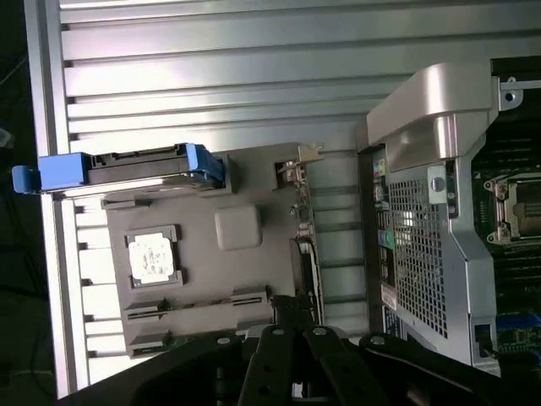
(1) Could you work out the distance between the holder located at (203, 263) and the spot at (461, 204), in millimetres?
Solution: I get 246 millimetres.
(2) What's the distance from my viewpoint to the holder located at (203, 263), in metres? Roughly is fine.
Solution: Maybe 0.35 metres.
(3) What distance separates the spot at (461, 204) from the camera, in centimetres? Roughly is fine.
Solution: I'd estimate 21 centimetres.
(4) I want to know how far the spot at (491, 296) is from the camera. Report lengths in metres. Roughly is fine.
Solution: About 0.20 metres from the camera.
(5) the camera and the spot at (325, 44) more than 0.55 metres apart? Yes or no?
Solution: No.
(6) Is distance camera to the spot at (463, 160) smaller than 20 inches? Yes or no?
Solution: Yes.
